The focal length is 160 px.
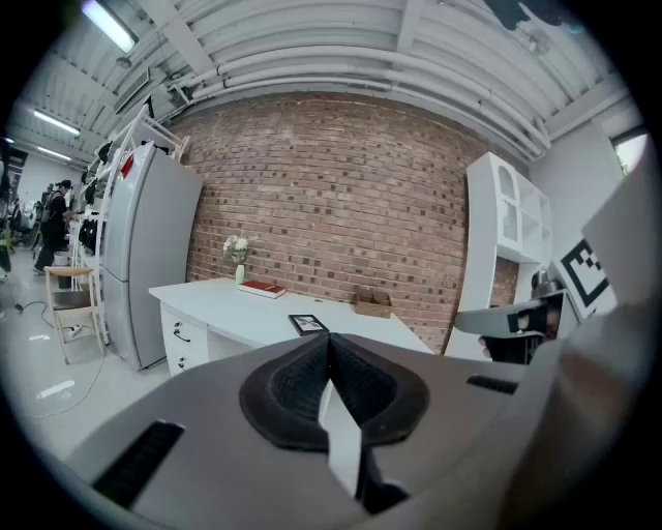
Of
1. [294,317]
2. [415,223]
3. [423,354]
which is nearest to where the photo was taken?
[423,354]

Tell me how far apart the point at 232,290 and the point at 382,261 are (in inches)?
36.85

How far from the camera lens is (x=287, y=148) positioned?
3.340 feet

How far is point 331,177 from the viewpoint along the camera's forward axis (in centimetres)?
100.5

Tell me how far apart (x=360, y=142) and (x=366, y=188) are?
39.8 centimetres

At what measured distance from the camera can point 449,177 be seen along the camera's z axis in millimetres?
960

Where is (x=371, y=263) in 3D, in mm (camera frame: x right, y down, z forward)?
(280, 12, 996)

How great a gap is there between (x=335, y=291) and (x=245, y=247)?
67.1cm

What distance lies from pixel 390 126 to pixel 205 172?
162.4 cm

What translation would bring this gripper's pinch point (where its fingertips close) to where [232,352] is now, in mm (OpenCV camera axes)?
(-376, 294, 379)

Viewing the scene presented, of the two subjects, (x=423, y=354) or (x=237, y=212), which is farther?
(x=237, y=212)

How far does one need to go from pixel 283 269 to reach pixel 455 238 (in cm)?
126.4

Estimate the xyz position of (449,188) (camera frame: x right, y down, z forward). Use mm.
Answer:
(928, -561, 962)

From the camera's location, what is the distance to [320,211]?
39.85 inches

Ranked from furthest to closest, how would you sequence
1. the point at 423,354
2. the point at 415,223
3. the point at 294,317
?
the point at 415,223
the point at 294,317
the point at 423,354

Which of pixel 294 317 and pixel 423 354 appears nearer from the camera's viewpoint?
pixel 423 354

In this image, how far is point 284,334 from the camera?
1.559 feet

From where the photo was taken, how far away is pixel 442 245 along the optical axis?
97.1cm

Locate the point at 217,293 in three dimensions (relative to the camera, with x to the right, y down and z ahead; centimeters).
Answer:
(-56.8, 16.4, 69.2)

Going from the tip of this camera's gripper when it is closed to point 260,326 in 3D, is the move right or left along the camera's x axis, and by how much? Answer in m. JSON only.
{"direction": "left", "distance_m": 0.247}

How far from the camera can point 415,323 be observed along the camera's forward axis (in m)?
0.977

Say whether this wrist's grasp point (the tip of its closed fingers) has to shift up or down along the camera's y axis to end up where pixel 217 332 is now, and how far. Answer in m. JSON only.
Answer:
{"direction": "down", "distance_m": 0.189}

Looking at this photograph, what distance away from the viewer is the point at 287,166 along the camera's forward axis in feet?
3.347

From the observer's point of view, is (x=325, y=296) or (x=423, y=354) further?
(x=325, y=296)

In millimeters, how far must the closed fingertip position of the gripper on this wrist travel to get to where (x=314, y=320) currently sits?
540

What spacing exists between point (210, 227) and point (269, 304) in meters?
0.884

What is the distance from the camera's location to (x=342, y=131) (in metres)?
0.996
